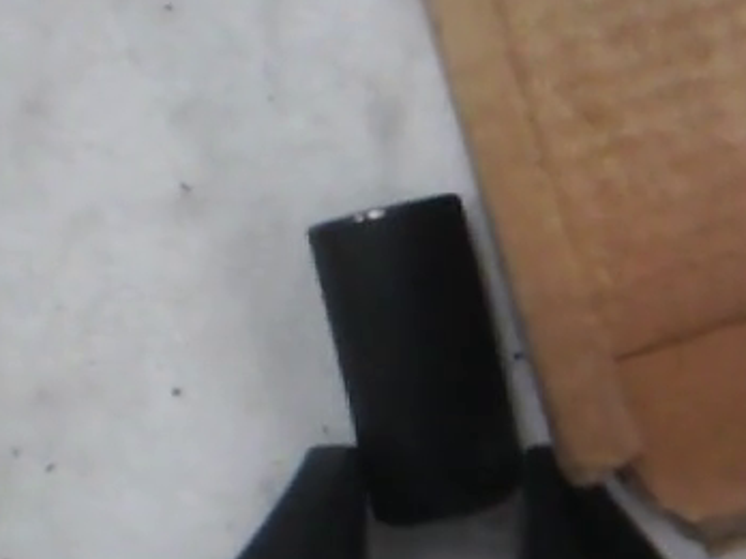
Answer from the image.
The physical width of the black sleeve comes out to 1.8 cm.
The real-world length of the black sleeve comes to approximately 3.5 cm.
The black sleeve appears at a camera distance of 11.2 cm.
